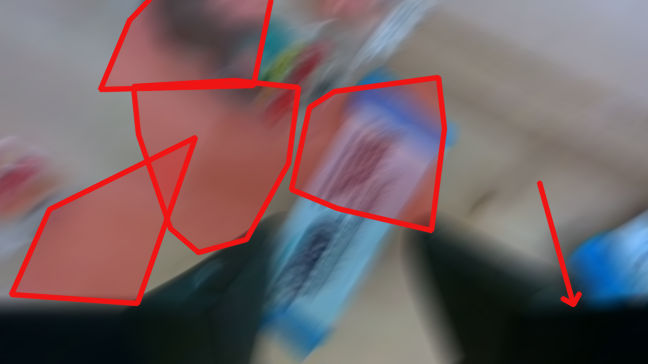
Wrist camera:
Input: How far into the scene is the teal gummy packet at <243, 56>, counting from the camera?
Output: 4.0 inches
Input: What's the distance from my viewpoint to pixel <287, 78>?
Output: 4.2 inches
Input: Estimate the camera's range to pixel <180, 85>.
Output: 4.3 inches
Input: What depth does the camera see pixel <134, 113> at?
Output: 4.3 inches
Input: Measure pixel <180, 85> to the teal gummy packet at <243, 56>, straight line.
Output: 1.0 inches
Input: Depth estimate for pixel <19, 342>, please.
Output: 1.3 inches
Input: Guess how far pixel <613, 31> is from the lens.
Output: 4.1 inches
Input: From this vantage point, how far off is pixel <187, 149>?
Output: 4.4 inches
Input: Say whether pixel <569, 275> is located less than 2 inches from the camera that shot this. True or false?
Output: false
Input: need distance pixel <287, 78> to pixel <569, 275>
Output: 4.9 inches
